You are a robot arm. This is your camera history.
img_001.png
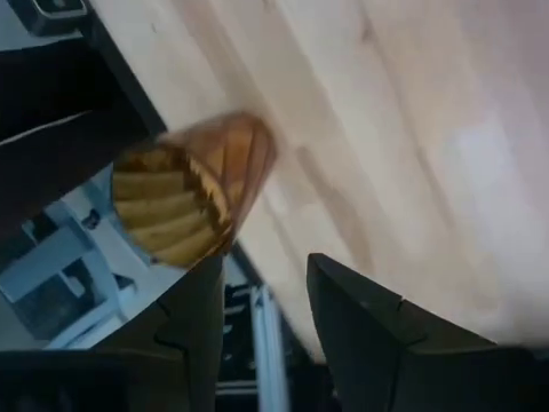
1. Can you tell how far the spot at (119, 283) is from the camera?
114.7 cm.
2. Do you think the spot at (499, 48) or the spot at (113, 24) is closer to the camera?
The spot at (499, 48).
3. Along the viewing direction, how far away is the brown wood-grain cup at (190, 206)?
26.3 cm.
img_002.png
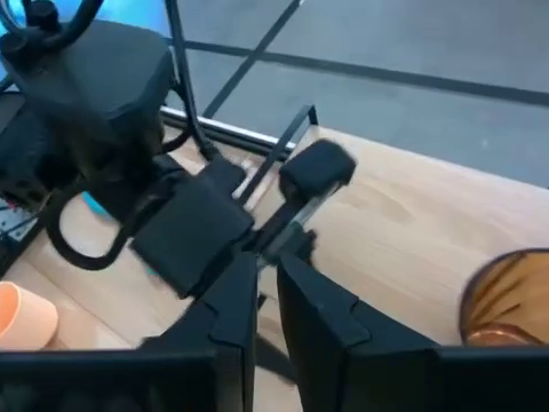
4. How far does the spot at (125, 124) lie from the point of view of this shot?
16.5 cm.
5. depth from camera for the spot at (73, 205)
66.7 cm.
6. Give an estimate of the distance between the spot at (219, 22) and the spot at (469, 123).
174.3 cm.
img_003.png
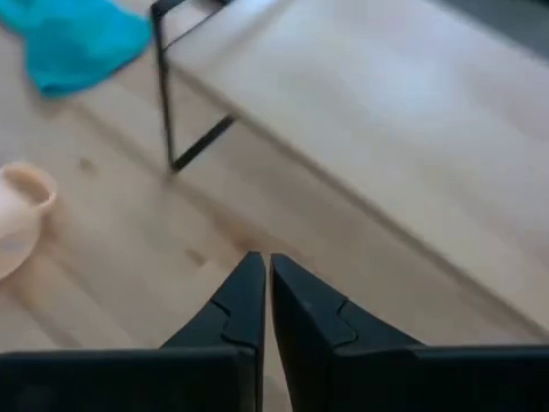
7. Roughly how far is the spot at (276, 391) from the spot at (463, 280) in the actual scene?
17.0 cm.
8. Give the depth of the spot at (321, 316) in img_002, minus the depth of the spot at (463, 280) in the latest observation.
-14.0 cm.
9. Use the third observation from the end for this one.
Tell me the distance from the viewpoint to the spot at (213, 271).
8.9 cm.
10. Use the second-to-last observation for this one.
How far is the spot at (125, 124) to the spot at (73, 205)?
59.1 cm.
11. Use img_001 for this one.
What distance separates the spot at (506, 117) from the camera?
24.4 cm.
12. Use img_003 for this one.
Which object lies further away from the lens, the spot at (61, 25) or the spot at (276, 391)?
The spot at (61, 25).
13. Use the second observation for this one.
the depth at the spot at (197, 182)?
16.2 cm.
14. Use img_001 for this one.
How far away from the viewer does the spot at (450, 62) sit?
23.9 cm.
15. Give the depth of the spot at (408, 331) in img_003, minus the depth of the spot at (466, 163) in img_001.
7.6 cm.
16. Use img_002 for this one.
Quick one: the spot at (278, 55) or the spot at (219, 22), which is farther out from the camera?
The spot at (219, 22).
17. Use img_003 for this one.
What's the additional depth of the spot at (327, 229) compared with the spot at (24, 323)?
8.7 cm.
